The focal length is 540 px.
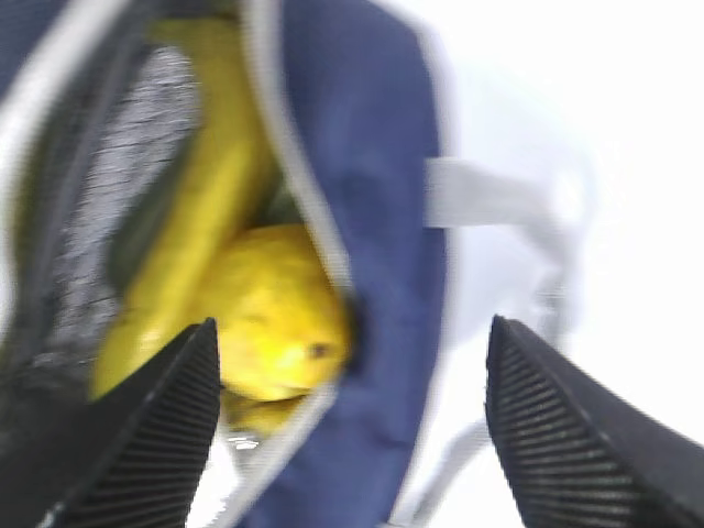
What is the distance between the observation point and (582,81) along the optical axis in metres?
0.296

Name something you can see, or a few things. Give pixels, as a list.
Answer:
- grey webbing handle [484, 193]
- banana [210, 210]

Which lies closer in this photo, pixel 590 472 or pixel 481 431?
pixel 590 472

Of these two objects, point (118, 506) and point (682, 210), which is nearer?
point (118, 506)

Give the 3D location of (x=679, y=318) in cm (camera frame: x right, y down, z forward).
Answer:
(15.0, 3.4, 25.1)

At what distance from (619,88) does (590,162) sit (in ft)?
0.133

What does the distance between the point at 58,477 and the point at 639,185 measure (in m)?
0.275

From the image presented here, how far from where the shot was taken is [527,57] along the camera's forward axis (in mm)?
314

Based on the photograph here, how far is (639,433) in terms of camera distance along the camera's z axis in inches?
2.97

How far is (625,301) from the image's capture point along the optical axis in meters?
0.265

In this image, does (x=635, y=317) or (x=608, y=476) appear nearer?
(x=608, y=476)

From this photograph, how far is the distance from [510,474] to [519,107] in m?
0.249

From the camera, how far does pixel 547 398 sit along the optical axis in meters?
0.089

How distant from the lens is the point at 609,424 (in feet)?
0.256

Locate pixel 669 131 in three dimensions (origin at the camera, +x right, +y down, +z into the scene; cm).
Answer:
(15.3, -5.5, 26.4)

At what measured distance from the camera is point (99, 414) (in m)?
0.081

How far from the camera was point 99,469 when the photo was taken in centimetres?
6.8
